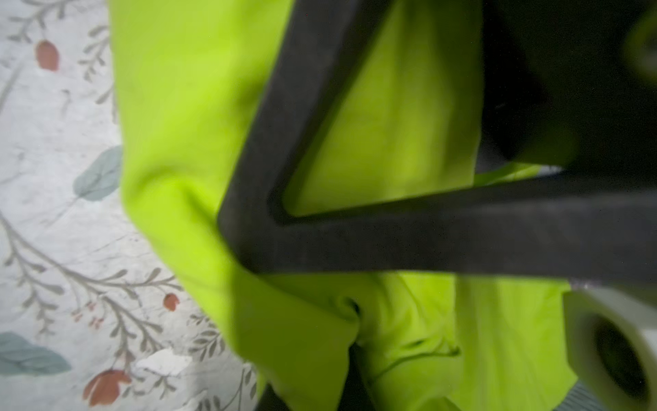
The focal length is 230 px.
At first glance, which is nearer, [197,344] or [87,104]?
[87,104]

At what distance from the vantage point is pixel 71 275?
0.083 meters

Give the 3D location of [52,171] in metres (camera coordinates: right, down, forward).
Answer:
(-0.091, -0.010, 0.078)

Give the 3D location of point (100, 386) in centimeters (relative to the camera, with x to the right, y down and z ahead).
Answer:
(-8.3, 6.5, 8.7)

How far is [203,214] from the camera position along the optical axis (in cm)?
7.3

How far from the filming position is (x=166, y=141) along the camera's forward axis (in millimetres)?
70

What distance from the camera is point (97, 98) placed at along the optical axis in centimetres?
8.2

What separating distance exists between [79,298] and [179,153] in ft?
0.219

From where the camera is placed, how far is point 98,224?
8.5 cm

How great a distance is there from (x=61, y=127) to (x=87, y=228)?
3.3 cm

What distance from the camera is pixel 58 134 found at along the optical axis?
7.8 cm

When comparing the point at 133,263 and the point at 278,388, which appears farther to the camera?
the point at 133,263

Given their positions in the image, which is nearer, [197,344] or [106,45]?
[106,45]

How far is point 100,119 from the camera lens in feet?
0.270

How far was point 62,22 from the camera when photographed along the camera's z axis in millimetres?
76

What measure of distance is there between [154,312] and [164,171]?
0.193ft

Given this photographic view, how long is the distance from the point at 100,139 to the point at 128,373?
85mm

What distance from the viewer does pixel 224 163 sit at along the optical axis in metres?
0.070

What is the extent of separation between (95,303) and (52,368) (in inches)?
0.90

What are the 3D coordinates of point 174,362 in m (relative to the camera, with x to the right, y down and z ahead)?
(-0.062, 0.064, 0.098)

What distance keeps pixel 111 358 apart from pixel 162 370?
19 millimetres
